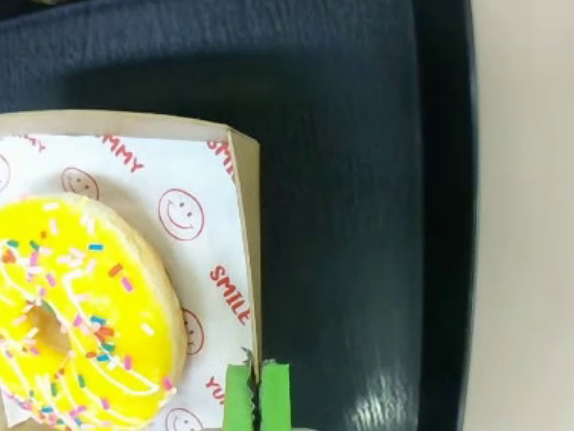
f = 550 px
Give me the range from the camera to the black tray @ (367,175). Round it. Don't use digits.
Twenty-four centimetres.

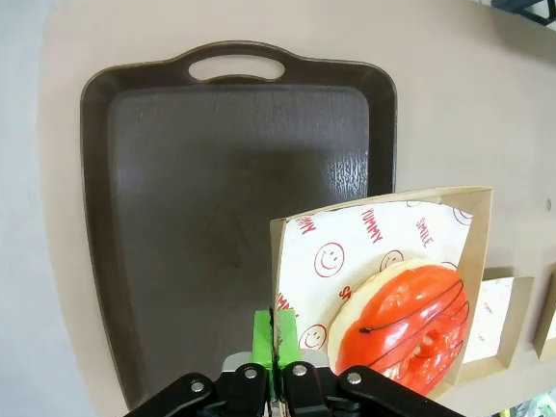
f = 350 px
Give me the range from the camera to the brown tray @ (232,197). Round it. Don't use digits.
Thirty-three centimetres.

